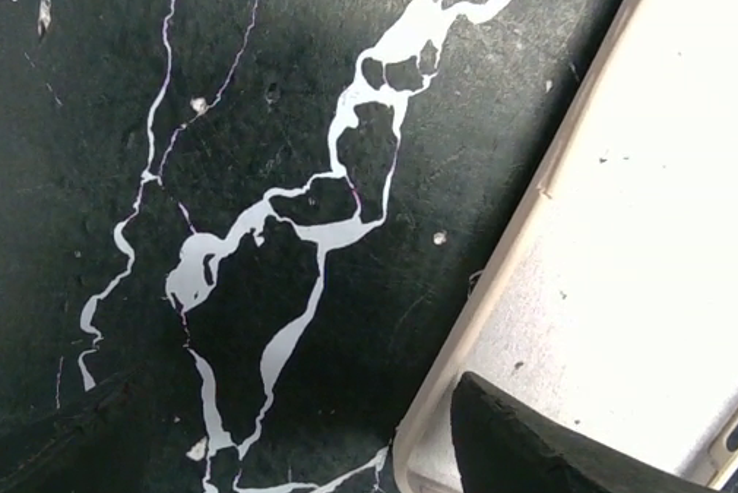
> my fingertips and the cream case at (653, 217), less than 20 centimetres apart? Return a boolean.
true
